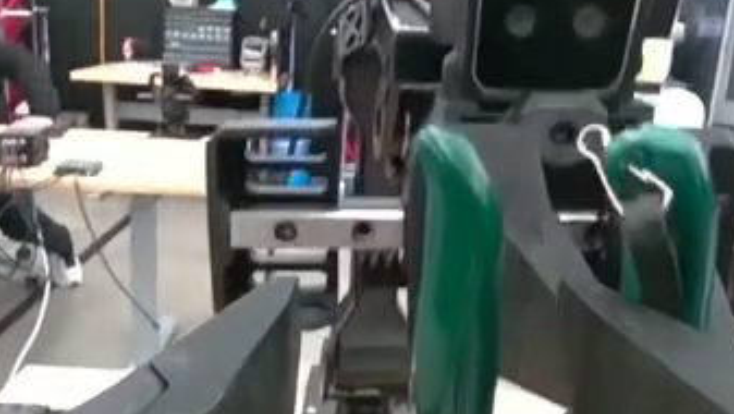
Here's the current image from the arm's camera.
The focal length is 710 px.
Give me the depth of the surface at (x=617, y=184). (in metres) 0.102
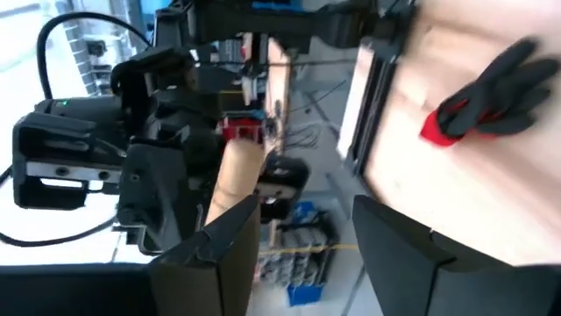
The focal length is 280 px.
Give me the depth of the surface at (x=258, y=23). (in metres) 0.499
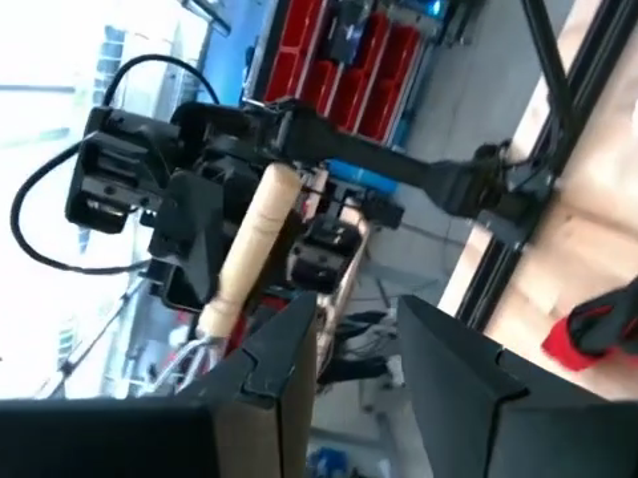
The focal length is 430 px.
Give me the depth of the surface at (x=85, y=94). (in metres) 3.725
